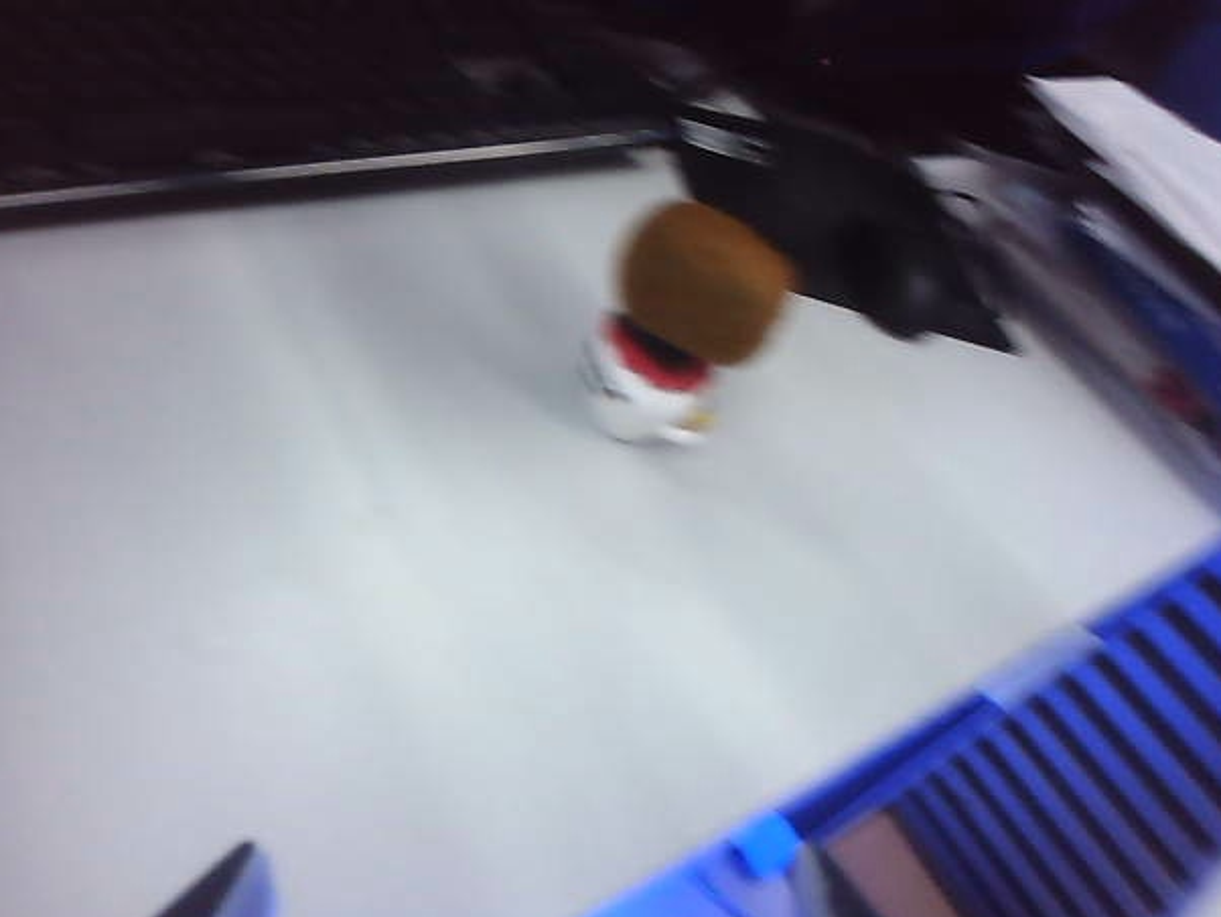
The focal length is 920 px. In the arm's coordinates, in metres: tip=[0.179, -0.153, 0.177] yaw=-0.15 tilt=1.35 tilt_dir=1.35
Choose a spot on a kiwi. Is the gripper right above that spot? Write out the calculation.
Kiwi: pixel (704, 278)
Going straight down, the gripper lands: below the picture
Offset right in the picture ≈ 0.063 m
Offset up in the picture ≈ 0.264 m
Picture right, in the arm's axes = (cos(yaw), sin(yaw)) = (cos(-0.15), sin(-0.15)) = (0.989, -0.149)
Picture up, in the arm's axes = (-sin(yaw), cos(yaw)) = (0.149, 0.989)
Move = offset right * picture right + offset up * picture up = 0.063 * (0.989, -0.149) + 0.264 * (0.149, 0.989) = (0.102, 0.252) m
New position = tip + move = (0.179, -0.153) + (0.102, 0.252) = (0.281, 0.099) m
Length of the move = sqrt(0.102^2 + 0.252^2) = 0.272 m
Lined up (within 0.02 m)? 0.272 >= 0.02, so no
